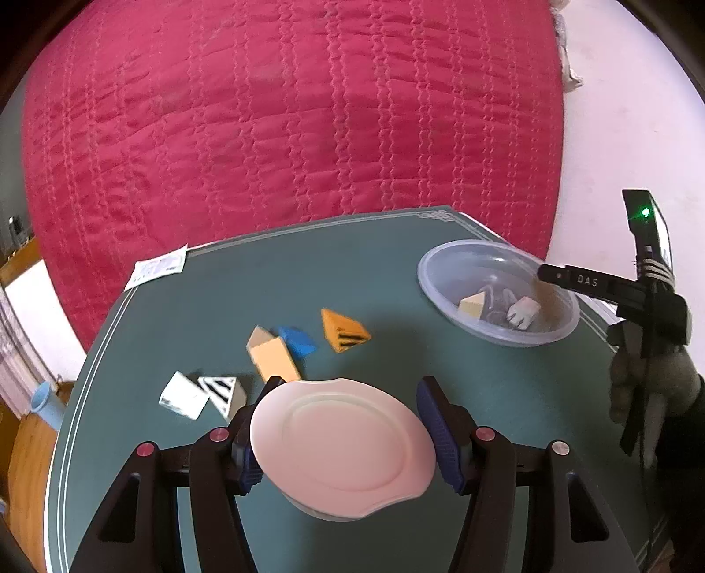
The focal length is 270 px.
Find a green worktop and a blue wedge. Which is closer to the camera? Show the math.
Green worktop: pixel (265, 273), depth: about 41.0 cm
Blue wedge: pixel (297, 340), depth: about 26.7 cm
Compare the depths: 26.7 < 41.0
Closer to the camera: blue wedge
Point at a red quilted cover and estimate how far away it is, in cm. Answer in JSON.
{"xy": [286, 109], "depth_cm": 43.1}
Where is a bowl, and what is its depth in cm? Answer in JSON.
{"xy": [428, 282], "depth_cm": 30.8}
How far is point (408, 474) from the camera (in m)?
0.073
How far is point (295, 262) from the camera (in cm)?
43.0
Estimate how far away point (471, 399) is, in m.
0.222
